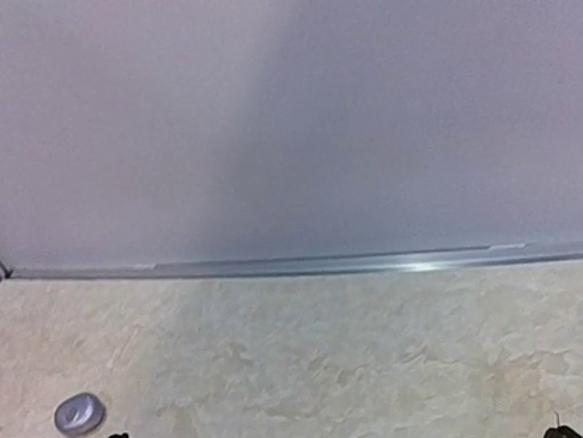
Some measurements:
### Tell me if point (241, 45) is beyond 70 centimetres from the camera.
no

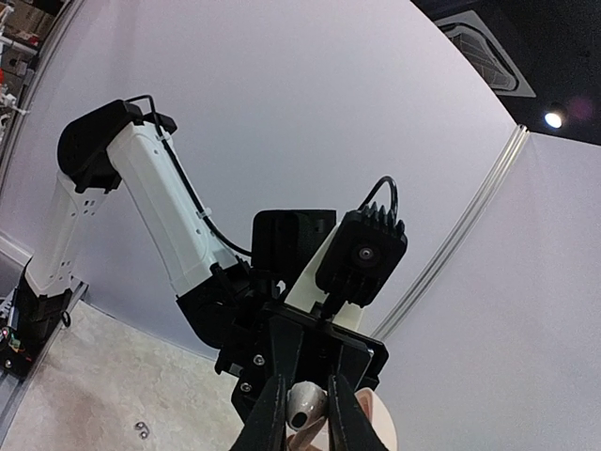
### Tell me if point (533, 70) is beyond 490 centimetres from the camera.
no

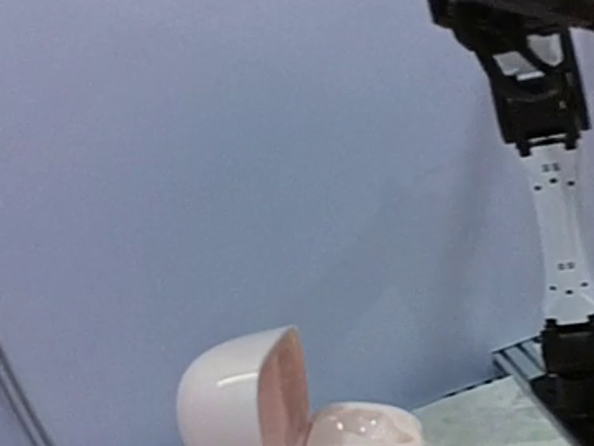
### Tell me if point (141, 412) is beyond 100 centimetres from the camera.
no

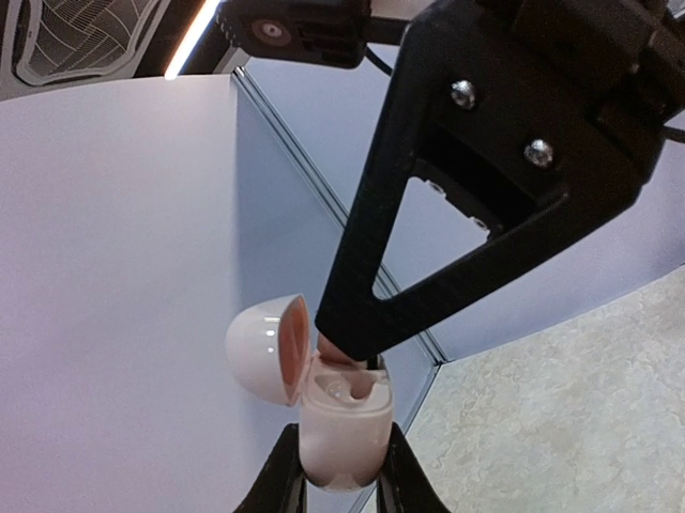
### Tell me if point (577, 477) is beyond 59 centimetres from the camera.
no

